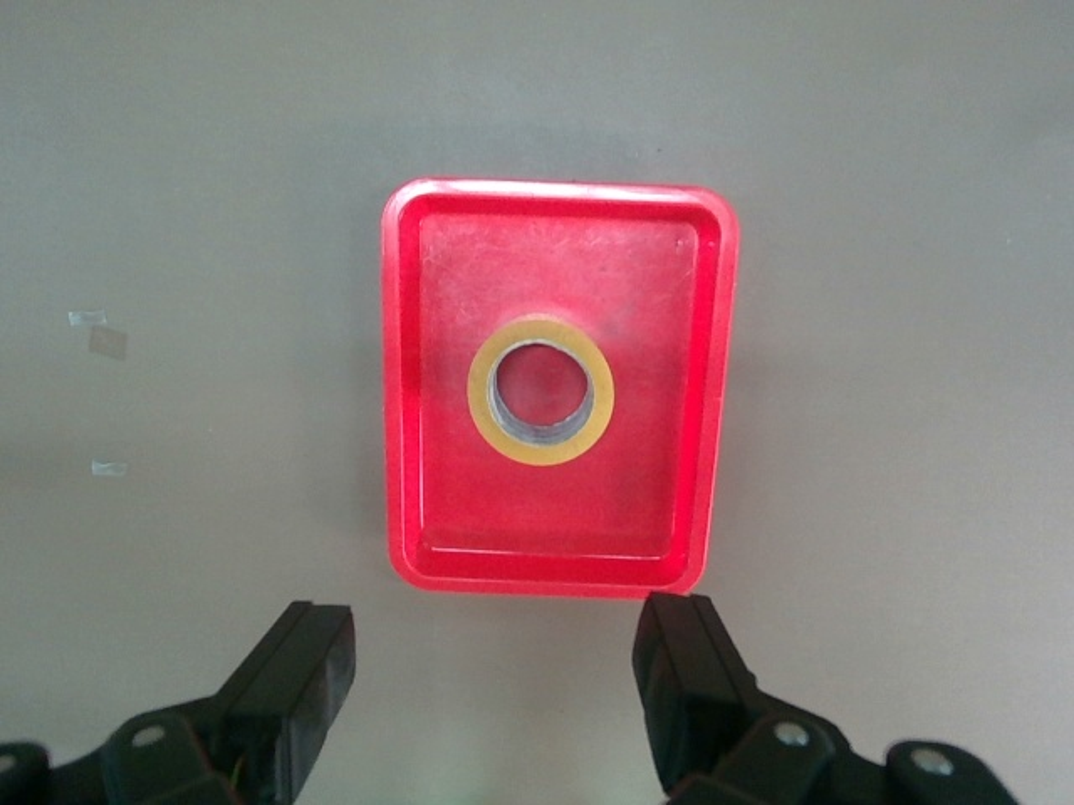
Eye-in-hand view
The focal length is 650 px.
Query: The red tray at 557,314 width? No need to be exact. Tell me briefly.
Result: 264 mm wide.
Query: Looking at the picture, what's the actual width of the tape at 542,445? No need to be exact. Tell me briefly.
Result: Maybe 108 mm.
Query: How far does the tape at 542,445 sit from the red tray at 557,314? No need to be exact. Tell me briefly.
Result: Approximately 107 mm.
